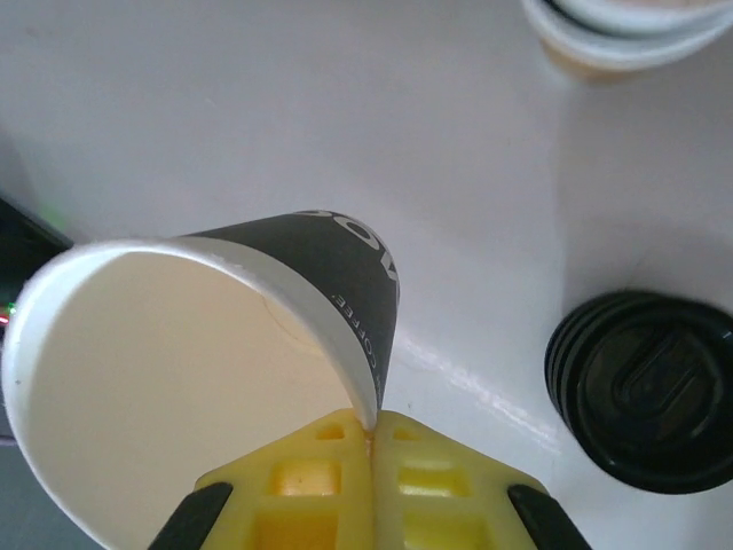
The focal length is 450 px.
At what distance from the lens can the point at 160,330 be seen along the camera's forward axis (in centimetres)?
13.2

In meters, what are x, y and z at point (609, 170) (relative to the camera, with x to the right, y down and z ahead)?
(0.136, -0.058, 0.248)

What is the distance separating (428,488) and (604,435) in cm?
18.9

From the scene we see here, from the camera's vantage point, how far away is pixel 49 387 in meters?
0.105

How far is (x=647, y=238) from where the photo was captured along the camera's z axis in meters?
0.247

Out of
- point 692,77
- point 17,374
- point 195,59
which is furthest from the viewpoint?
point 195,59

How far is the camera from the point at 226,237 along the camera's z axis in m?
0.095

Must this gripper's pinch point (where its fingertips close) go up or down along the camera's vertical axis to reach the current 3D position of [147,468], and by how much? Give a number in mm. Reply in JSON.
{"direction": "down", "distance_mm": 19}

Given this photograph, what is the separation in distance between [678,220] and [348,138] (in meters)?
0.197

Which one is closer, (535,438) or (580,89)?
(580,89)

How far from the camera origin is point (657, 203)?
24.3 cm

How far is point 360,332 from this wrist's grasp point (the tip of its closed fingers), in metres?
0.022

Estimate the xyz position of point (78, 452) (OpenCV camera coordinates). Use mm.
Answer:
(-72, 44, 112)

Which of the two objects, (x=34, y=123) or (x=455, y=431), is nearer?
(x=455, y=431)

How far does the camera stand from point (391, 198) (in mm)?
291

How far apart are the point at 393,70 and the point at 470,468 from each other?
0.860 feet

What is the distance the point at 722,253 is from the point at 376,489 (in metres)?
0.260

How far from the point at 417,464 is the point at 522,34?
0.258 metres

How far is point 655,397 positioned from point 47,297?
0.836 ft

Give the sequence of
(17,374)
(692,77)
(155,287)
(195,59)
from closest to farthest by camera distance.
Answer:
1. (17,374)
2. (155,287)
3. (692,77)
4. (195,59)

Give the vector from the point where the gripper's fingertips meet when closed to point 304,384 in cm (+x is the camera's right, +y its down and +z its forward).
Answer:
(-2.2, 0.4, 5.9)

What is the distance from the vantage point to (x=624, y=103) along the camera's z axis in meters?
0.241

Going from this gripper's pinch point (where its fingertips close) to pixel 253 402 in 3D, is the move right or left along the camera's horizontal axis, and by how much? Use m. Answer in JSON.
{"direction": "left", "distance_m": 0.037}

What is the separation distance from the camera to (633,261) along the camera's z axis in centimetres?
25.1

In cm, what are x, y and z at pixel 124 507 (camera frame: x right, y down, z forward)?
(-6.1, 5.9, 11.4)

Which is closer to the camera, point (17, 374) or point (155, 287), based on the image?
point (17, 374)

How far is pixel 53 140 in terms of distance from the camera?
38.0 cm
